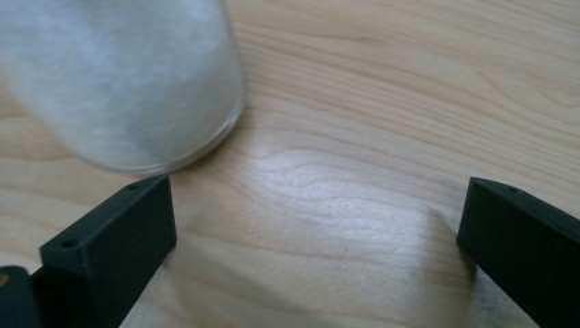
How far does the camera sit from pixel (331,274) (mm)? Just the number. 127
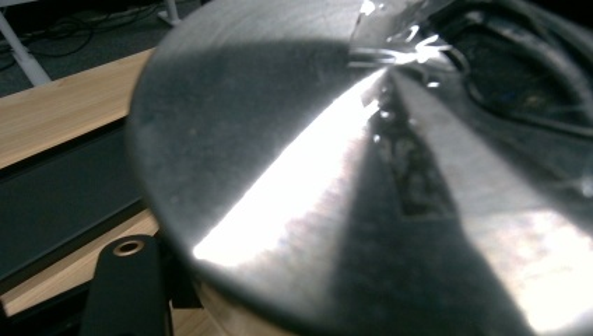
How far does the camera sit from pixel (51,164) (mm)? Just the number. 273
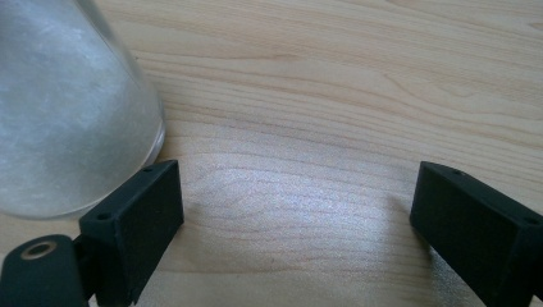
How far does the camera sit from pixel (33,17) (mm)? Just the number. 83
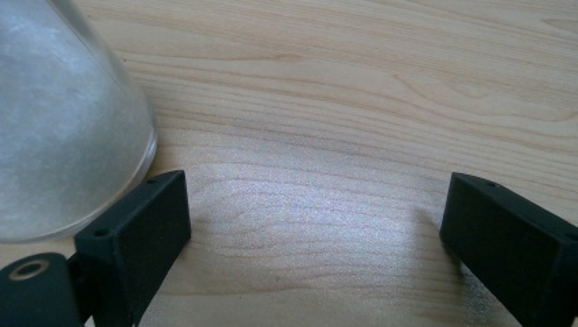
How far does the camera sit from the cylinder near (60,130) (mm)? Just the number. 95
